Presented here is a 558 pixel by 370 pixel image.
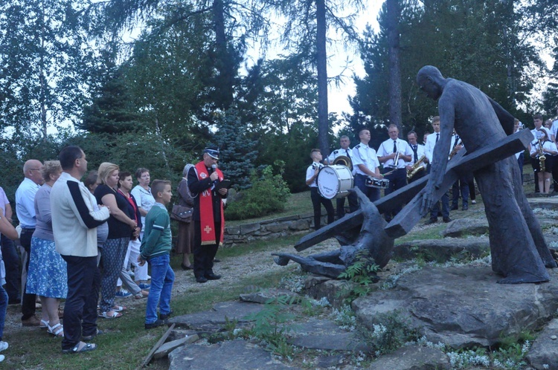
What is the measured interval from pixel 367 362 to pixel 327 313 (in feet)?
4.75

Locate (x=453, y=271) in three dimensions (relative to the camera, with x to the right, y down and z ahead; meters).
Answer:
(1.74, 0.86, 4.95)

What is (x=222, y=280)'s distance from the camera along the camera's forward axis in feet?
24.8

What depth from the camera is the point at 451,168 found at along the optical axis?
4.57 metres

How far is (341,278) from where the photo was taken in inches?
209

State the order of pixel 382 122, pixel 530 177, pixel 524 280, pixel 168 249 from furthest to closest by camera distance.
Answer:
pixel 382 122
pixel 530 177
pixel 168 249
pixel 524 280

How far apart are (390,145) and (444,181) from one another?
6192 mm

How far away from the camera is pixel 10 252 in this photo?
6.79 metres

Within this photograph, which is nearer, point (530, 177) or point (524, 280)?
point (524, 280)

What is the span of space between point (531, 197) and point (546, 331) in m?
8.90

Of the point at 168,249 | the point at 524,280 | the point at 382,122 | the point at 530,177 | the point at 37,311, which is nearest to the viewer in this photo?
the point at 524,280

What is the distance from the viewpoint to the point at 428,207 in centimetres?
430

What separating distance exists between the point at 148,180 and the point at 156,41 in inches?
502

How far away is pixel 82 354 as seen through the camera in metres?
4.64

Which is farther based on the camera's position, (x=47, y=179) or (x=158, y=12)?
(x=158, y=12)

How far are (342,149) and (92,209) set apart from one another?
23.4 ft

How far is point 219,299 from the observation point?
6.10 meters

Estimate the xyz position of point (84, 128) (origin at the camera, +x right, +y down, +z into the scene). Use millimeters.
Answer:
(-7470, -2157, 19062)

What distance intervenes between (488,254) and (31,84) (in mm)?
18759

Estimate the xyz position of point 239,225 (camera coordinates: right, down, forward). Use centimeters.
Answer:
(-88, 91, 1116)

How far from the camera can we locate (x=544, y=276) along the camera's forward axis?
429cm

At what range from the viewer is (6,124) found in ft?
57.8

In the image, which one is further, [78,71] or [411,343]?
[78,71]
